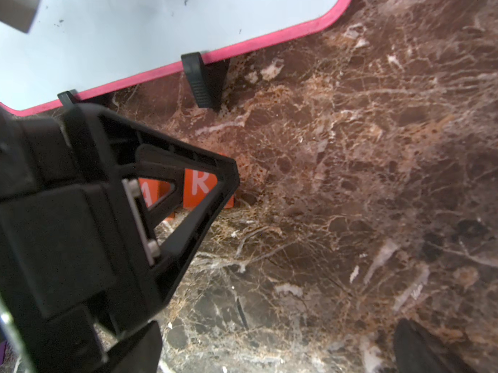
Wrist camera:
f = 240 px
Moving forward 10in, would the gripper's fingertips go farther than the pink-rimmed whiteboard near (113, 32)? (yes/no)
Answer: yes
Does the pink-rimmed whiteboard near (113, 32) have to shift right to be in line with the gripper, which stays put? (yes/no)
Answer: yes
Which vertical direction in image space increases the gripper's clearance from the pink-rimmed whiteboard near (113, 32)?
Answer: down
